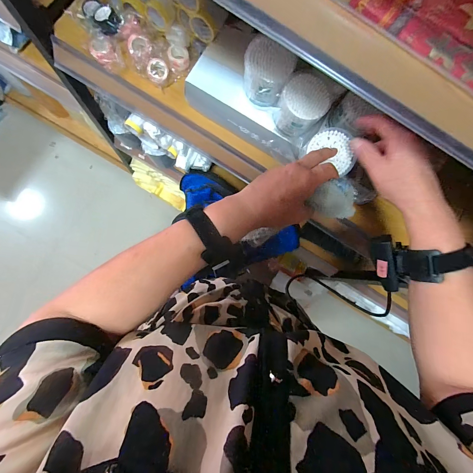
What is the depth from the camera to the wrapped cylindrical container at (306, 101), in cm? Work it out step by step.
Edge pixels: (322, 79), (281, 134)
Actual size across the line of sight ≈ 10.4 cm
Size in the image = √((322 − 281)² + (134 − 79)²) = 69 px
Focal length ≈ 260 px
Distance from the camera = focal length × actual size ÷ size in the image = 260 × 10.4 ÷ 69 = 39.2 cm
